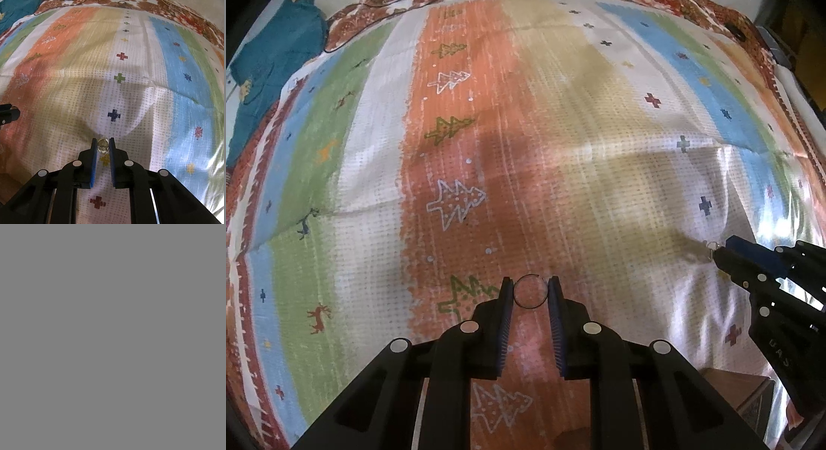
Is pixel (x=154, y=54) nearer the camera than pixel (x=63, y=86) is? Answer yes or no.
No

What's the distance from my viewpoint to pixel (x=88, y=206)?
4.0 inches

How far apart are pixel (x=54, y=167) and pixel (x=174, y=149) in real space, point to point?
6.3 inches

